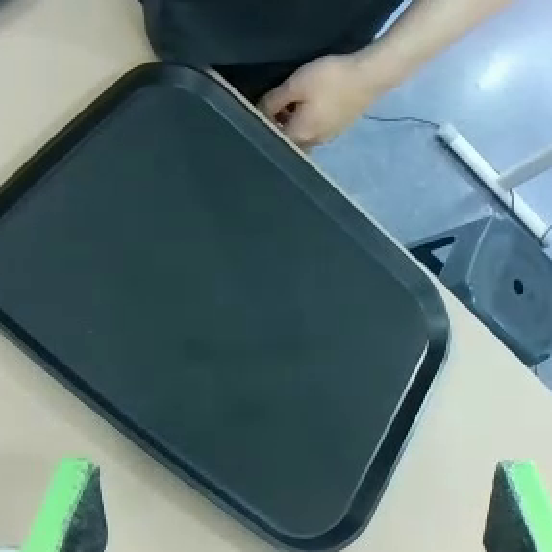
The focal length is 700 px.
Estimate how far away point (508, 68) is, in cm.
225.6
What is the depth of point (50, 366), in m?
0.413
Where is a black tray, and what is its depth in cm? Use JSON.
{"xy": [168, 258], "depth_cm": 48.4}
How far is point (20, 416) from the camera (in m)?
0.404
